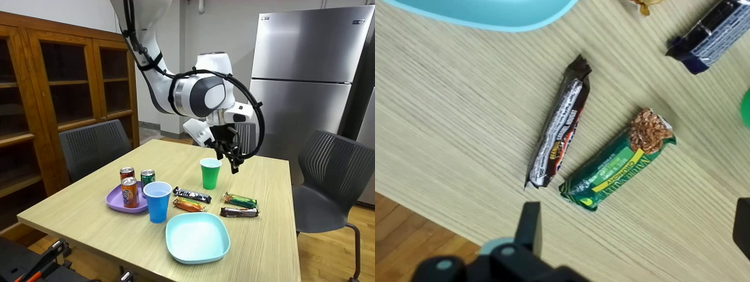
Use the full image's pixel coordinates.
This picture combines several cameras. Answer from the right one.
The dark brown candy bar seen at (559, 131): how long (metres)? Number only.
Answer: 0.128
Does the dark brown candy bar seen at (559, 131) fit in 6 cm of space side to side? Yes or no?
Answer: Yes
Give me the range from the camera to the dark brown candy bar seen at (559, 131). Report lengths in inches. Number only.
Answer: 12.8
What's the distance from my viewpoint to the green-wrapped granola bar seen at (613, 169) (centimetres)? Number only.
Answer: 35.7
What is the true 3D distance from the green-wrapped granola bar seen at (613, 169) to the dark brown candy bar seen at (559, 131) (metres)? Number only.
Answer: 0.071
